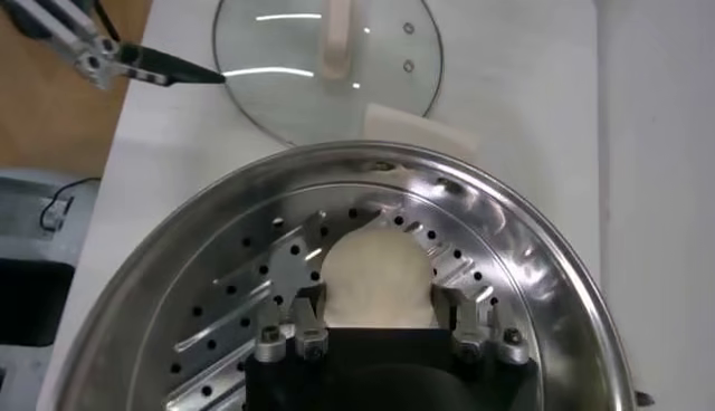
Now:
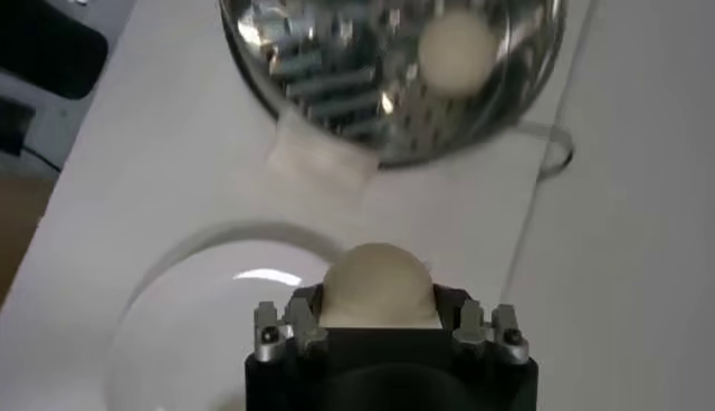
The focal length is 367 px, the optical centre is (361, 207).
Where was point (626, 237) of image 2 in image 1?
out of view
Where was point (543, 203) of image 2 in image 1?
[633, 384]
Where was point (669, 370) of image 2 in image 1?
out of view
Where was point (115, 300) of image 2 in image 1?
out of view
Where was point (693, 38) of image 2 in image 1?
out of view
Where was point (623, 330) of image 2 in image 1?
out of view
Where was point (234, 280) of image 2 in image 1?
out of view
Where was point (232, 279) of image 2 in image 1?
out of view
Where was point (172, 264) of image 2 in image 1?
out of view
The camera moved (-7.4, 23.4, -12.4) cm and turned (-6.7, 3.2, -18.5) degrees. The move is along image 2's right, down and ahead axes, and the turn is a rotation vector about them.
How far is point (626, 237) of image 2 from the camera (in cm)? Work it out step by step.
Same point in image 1: out of view, so can't triangulate
Estimated depth ≈ 47.4 cm
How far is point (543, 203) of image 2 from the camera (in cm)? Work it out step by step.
Same point in image 1: (633, 384)
Lens distortion: small
Corrected for the turn = (633, 384) rotated by (6.7, -3.2, 18.5) degrees = (532, 395)
Shift in y = 395 − 203 = 192 px
Pixels from centre = 395 − 207 = 188 px
Depth = (focal length × move down − pixels from centre × move ahead) ÷ shift = (367 × 23.4 − 188 × (-12.4)) ÷ 192 = (8587.8 − (-2331.2)) ÷ 192 = 10919 ÷ 192 = 56.9 cm
